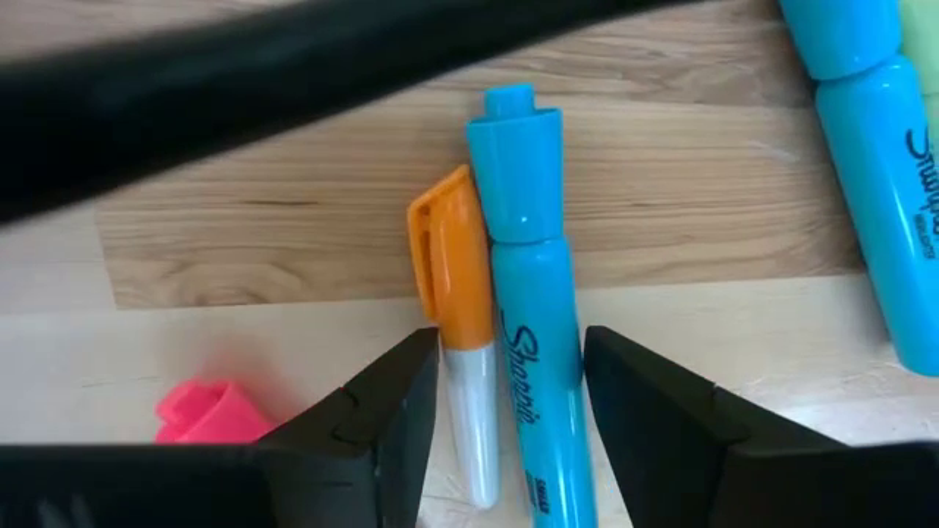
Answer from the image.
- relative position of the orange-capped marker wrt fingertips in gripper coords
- 0.015 m to the left, 0.033 m up, 0.005 m back
